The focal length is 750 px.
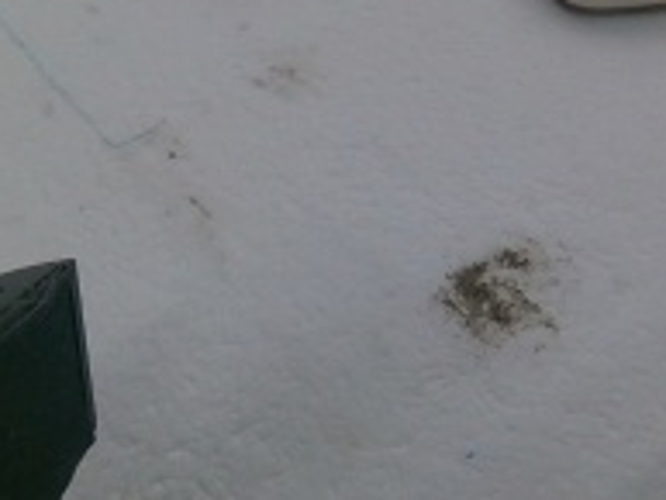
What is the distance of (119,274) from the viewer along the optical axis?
6.01 inches

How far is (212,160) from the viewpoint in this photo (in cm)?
16.8

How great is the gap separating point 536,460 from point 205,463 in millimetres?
59

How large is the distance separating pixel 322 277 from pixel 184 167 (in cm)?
4.1

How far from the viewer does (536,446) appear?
13.5 centimetres

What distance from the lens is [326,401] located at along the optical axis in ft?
0.46

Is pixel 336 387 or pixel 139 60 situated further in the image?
pixel 139 60

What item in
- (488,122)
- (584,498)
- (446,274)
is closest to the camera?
(584,498)

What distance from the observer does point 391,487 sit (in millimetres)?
131

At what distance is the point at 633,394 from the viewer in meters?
0.14

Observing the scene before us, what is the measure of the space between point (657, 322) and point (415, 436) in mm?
56

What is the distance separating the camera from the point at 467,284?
0.501 feet

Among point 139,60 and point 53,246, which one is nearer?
point 53,246

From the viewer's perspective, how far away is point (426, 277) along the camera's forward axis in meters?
0.15

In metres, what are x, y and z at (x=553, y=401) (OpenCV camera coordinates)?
(0.042, 0.029, 0.139)

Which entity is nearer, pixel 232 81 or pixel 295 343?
pixel 295 343

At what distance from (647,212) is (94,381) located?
0.395ft

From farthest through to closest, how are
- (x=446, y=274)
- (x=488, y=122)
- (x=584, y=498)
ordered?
1. (x=488, y=122)
2. (x=446, y=274)
3. (x=584, y=498)

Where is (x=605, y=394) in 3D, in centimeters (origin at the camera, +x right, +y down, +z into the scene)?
(5.2, 2.8, 14.0)

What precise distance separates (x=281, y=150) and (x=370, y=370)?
5.6cm

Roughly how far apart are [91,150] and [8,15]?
50 mm

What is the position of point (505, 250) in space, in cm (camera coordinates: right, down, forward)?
(3.7, 0.0, 15.7)

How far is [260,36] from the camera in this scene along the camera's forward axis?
189 mm
